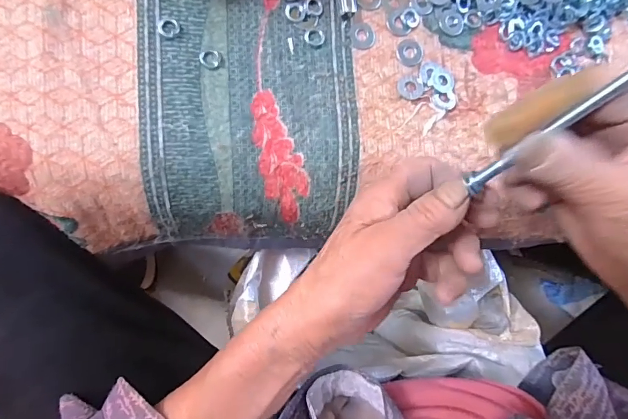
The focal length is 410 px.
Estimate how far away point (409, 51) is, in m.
0.283
